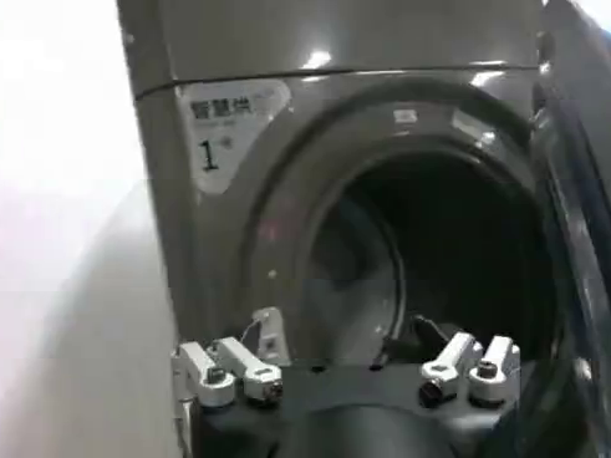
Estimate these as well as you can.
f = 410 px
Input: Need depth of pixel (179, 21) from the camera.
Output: about 0.478 metres
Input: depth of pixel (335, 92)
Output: about 0.511 metres
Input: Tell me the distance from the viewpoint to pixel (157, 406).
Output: about 1.209 metres
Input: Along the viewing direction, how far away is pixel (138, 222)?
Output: about 1.287 metres
